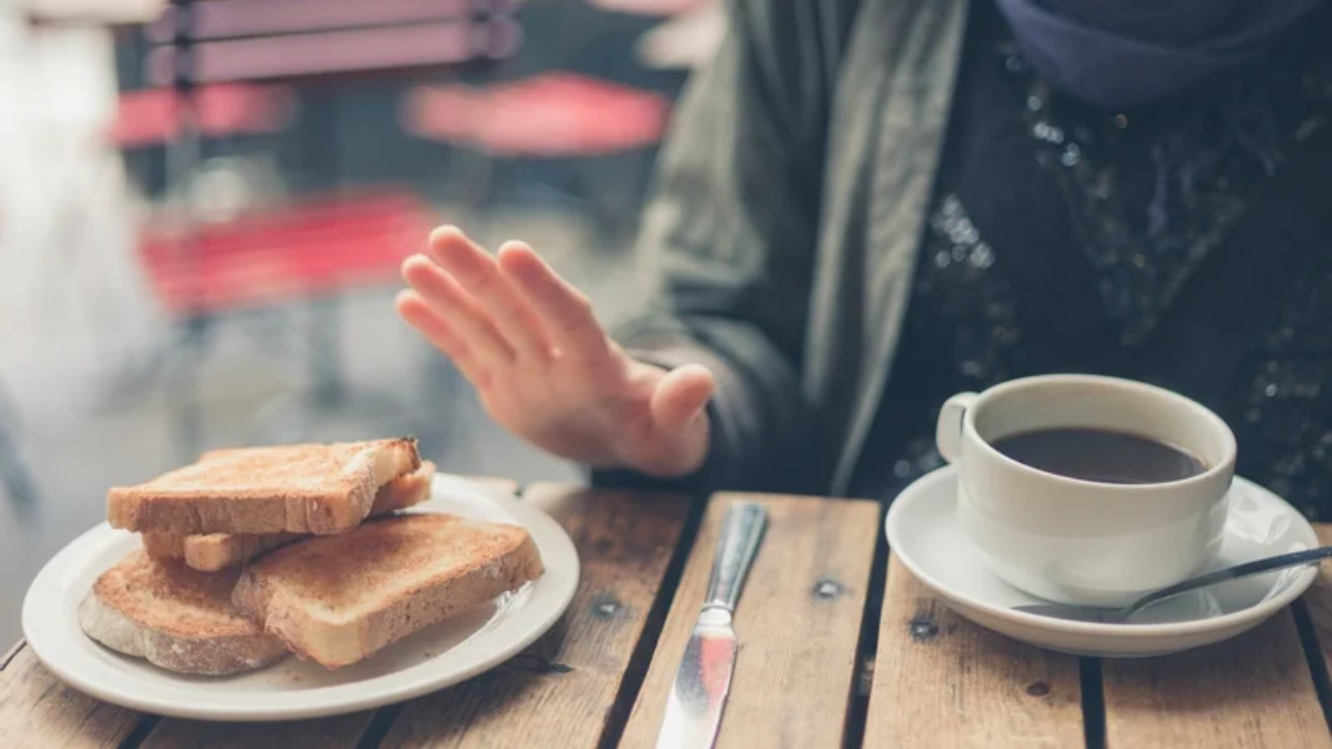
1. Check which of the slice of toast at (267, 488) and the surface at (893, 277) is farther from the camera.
surface at (893, 277)
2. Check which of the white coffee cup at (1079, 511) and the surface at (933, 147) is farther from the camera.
surface at (933, 147)
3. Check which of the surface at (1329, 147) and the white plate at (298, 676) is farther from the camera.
surface at (1329, 147)
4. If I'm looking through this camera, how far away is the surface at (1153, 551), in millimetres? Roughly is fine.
781
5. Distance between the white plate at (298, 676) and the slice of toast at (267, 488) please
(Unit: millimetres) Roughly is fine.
72
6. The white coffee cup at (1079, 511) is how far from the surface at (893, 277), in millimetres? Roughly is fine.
317
